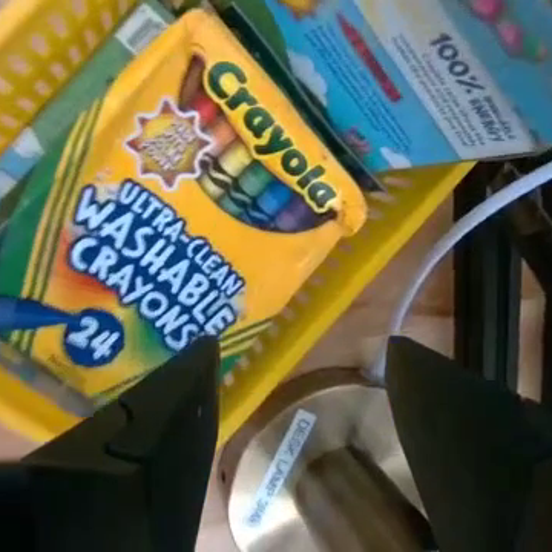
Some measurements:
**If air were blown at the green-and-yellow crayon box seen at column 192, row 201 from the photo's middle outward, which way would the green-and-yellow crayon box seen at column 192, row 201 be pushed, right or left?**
left

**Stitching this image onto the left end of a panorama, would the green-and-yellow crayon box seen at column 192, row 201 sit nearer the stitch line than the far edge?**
no

